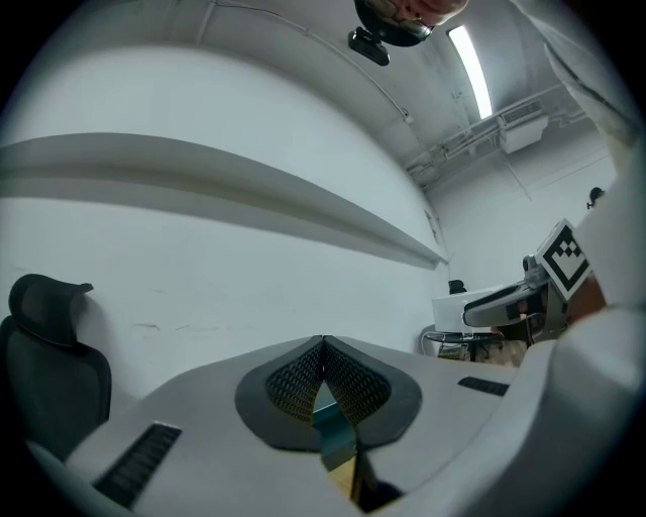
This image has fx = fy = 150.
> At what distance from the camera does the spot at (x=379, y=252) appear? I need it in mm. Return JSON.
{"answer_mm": 1035}
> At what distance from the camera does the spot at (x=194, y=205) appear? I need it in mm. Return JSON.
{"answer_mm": 412}
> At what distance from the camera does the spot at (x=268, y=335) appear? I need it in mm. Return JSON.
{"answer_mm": 456}
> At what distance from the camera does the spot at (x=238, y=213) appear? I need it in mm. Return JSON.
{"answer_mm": 511}
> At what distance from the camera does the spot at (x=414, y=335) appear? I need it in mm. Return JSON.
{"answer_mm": 1056}
